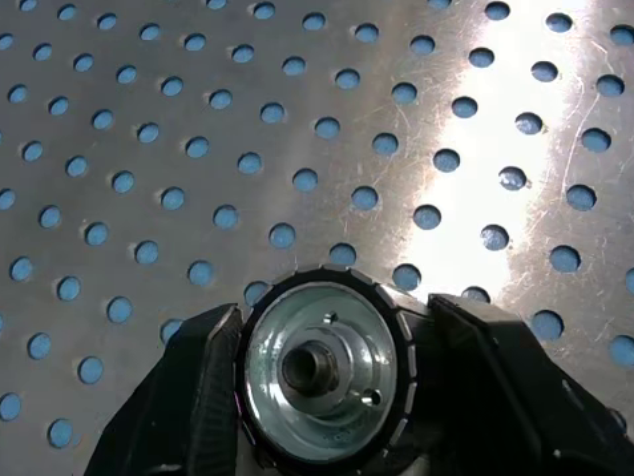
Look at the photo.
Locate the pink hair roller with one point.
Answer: I'd need a view that shows the pink hair roller, and this one doesn't.
How far back from the lens is the surface at (202, 379)? Roughly is fine. Reply in plain English.
Answer: The distance from the camera to the surface at (202, 379) comes out to 75 millimetres.
